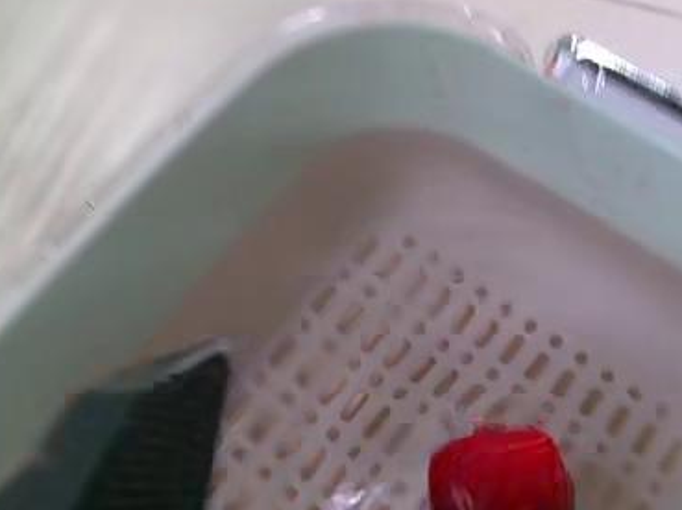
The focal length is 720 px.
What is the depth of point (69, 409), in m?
0.072
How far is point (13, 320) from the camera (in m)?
0.137
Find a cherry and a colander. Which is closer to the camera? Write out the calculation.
Cherry: at (499, 481), depth ≈ 14.4 cm
Colander: at (438, 239), depth ≈ 18.7 cm
Compare the depths: 14.4 < 18.7
Closer: cherry
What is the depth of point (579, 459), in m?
0.173
